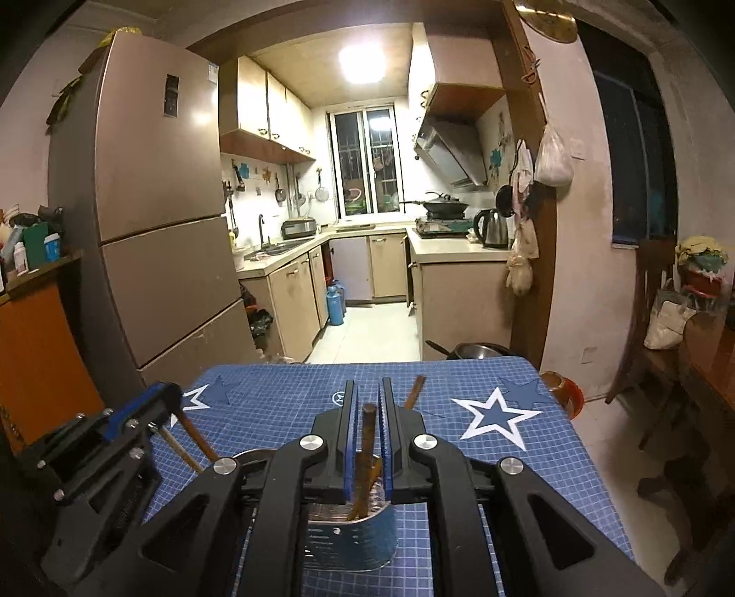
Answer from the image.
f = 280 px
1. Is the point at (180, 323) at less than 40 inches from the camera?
yes
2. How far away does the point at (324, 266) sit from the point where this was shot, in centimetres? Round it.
277 centimetres
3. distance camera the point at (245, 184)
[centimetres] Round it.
213 centimetres
